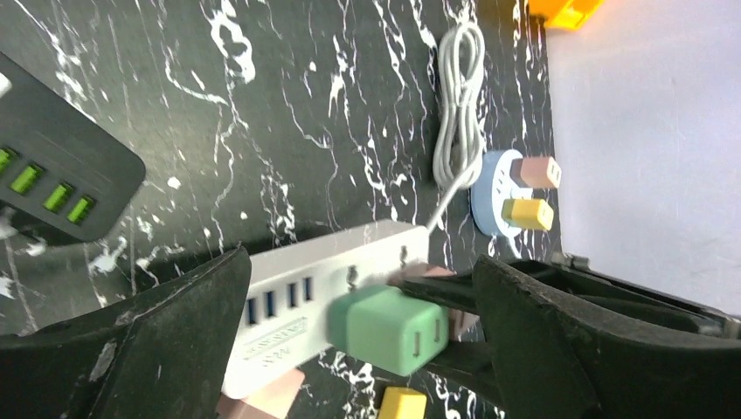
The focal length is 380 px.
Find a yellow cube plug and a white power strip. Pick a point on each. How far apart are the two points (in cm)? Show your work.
Yellow cube plug: at (529, 214), depth ≈ 42.8 cm
White power strip: at (307, 272), depth ≈ 17.6 cm
Offset across the image ≈ 21.6 cm
Depth offset = 42.8 − 17.6 = 25.2 cm
Total distance = √(offset across the image² + depth offset²) = √(21.6² + 25.2²) = 33.2 cm
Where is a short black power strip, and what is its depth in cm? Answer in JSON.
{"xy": [72, 174], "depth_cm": 16.0}
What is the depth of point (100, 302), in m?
0.200
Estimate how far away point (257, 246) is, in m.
0.264
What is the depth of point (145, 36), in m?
0.210
